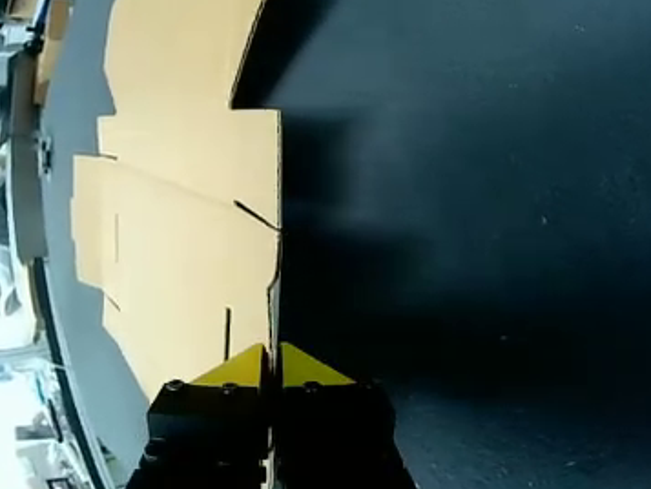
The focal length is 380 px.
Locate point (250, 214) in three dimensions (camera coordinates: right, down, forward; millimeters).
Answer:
(-27, -11, 139)

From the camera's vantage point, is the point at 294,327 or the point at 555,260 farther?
the point at 294,327

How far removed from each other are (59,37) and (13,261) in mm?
1742

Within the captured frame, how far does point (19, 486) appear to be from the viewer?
71.84 inches

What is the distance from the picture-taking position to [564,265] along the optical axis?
88mm

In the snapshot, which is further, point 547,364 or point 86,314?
point 86,314

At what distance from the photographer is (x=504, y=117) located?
9.4 cm

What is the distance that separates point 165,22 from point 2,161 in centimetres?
339.6

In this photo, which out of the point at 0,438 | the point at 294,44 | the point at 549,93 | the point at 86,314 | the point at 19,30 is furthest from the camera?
the point at 19,30

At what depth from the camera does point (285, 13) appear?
0.457 ft

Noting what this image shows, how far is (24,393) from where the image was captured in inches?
81.79

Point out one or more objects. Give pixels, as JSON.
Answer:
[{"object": "cardboard", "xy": [185, 95]}]

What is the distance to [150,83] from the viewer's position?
0.220 meters

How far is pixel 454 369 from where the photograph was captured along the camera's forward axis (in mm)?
112

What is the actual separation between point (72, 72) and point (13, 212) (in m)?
1.520

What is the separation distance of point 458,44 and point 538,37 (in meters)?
0.025

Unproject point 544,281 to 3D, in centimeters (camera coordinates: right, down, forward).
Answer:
(6.0, 1.2, 9.2)

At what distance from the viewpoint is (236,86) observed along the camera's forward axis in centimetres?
15.3
